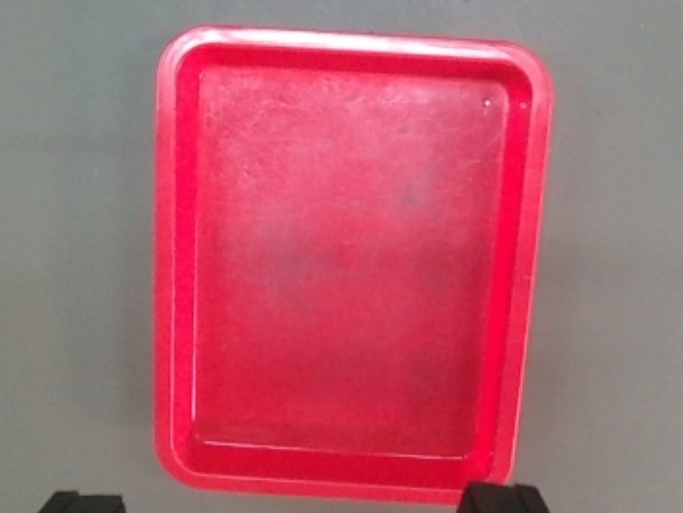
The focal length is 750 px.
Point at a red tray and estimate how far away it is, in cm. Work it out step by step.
Position in the image: (353, 177)
Edge pixels: (331, 495), (357, 35)
Apparent size = √((357 - 331)² + (495 - 35)²) = 461 px
Real size ≈ 33.1 cm
Depth = focal length × real size / apparent size = 750 × 33.1 / 461 = 53.9 cm
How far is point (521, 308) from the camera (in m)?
0.528
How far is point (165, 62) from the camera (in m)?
0.500
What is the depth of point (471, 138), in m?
0.529
